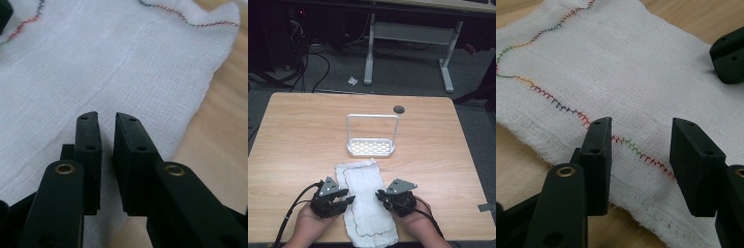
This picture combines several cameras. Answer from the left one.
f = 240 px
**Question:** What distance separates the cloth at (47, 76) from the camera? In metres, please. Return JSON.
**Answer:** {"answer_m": 0.12}

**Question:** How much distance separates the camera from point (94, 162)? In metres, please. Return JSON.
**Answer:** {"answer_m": 0.07}

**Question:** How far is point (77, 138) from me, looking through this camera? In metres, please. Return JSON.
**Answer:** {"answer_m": 0.08}

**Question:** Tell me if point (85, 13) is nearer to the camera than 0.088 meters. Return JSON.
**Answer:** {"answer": false}

